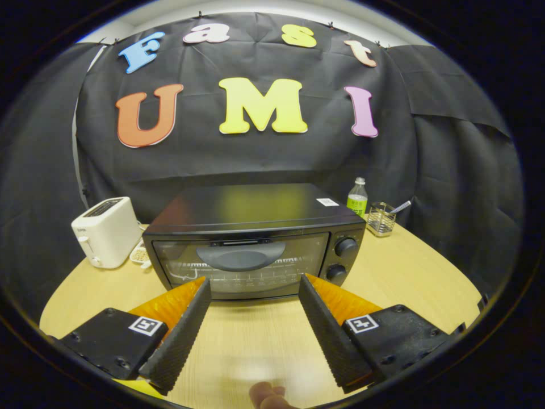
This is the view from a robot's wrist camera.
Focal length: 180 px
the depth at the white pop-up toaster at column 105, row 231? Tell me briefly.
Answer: Depth: 11.3 inches.
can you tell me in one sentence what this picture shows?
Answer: a fisheye view of a gripper facing a black toaster oven on a light wooden table, with a white toaster, a green bottle and a small container nearby, and colorful letters on a black curtain behind.
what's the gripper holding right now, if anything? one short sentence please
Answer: it isn't holding anything, the jaws are open and empty.
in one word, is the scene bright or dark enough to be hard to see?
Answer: bright
